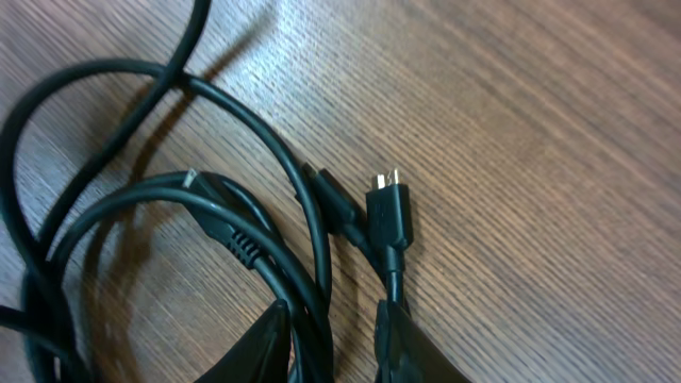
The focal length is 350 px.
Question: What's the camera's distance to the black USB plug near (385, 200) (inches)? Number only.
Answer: 4.6

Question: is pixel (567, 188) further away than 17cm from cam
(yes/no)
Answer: No

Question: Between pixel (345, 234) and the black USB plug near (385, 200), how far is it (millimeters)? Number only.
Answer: 20

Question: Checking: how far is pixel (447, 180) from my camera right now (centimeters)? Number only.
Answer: 12.5

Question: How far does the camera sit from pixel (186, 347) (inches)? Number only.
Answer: 5.3

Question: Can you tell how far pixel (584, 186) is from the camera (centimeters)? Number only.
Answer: 11.9

